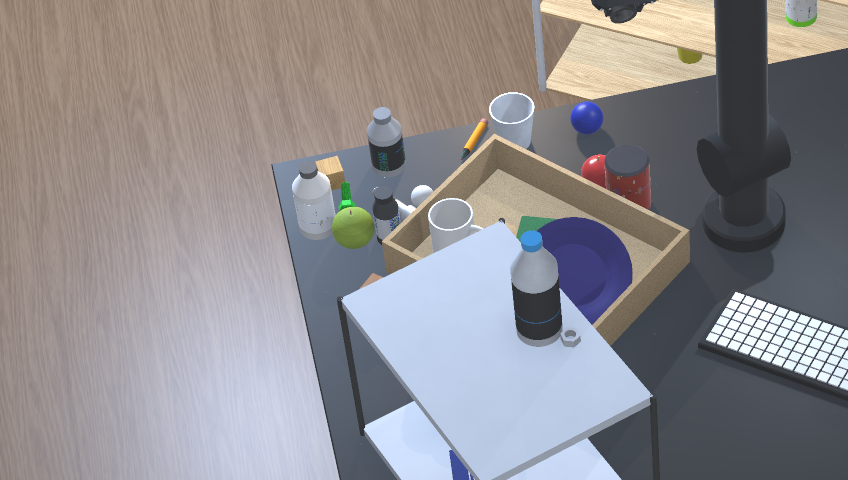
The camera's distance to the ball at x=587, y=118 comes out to 14.7 ft.
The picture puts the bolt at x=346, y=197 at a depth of 14.6 ft.
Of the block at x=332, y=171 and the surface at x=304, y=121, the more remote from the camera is the surface at x=304, y=121.
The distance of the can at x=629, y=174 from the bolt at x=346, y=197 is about 1.6 ft.
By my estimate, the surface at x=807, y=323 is 13.7 ft from the camera.
